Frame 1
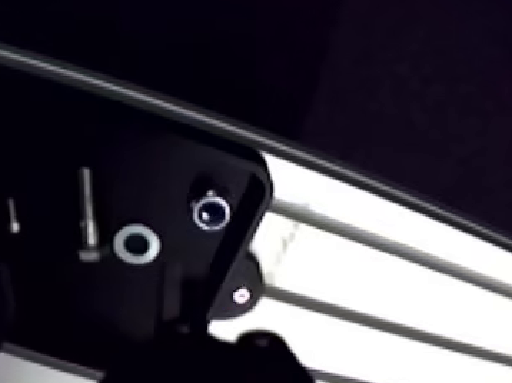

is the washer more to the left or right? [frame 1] left
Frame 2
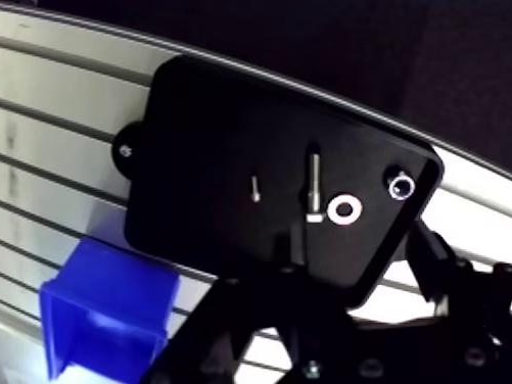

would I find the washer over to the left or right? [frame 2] right
